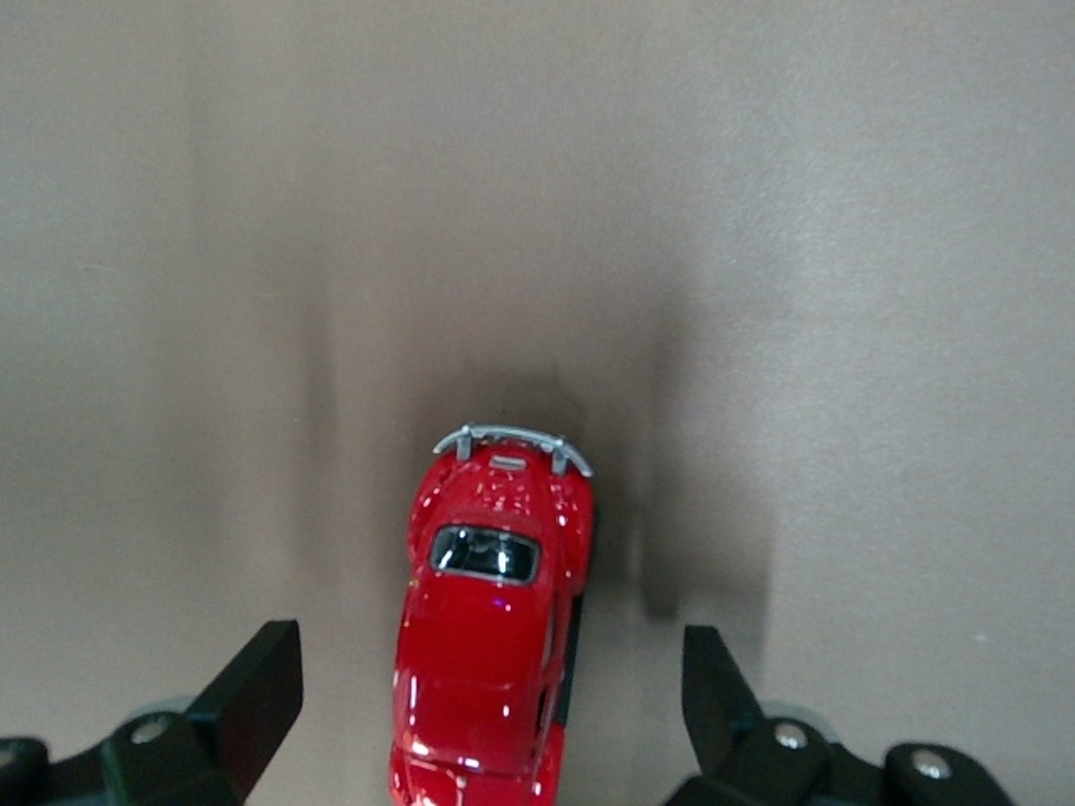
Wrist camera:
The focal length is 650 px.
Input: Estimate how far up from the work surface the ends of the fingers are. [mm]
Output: 15
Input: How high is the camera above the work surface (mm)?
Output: 165
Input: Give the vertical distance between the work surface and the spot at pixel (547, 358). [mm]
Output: 0
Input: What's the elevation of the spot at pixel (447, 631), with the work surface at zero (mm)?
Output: 39
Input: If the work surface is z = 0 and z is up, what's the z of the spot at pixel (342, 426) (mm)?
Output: 0
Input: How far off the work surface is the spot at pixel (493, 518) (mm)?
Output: 26
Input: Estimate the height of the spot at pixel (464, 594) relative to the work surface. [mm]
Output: 36
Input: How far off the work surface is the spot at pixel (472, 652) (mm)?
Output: 40
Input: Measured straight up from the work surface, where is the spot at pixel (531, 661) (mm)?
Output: 37
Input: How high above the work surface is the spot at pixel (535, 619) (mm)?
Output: 35
